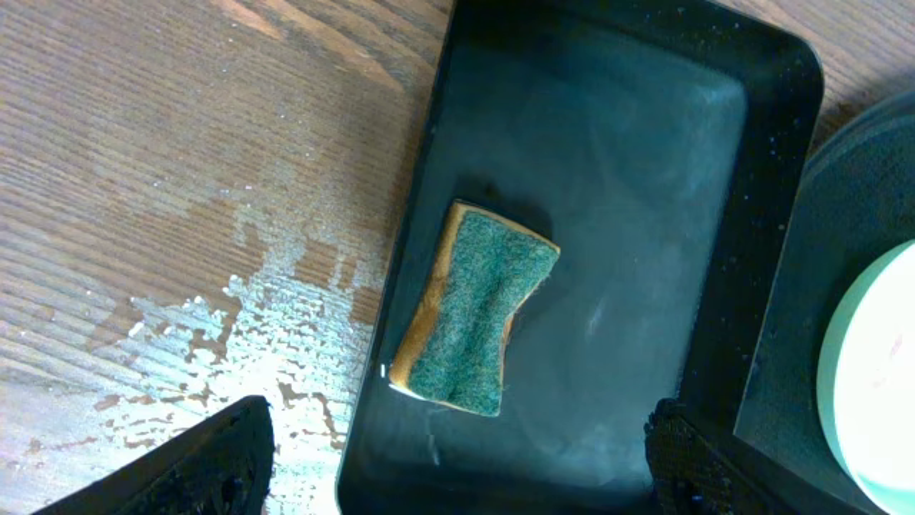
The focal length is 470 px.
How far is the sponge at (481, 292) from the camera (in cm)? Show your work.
Actual size ≈ 8.8 cm
Opposite edges: (441, 402), (508, 221)
Apparent size = sqrt((508 - 441)^2 + (402 - 221)^2) = 193 px
Distance from the camera = focal length * actual size / apparent size = 470 * 8.8 / 193 = 21.4 cm
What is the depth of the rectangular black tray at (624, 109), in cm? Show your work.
Actual size ≈ 18.6 cm
Opposite edges: (401, 227), (761, 315)
Apparent size = sqrt((761 - 401)^2 + (315 - 227)^2) = 371 px
Distance from the camera = focal length * actual size / apparent size = 470 * 18.6 / 371 = 23.6 cm
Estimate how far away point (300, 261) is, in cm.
22.3
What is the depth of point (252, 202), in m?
0.22
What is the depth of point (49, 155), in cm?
19.9
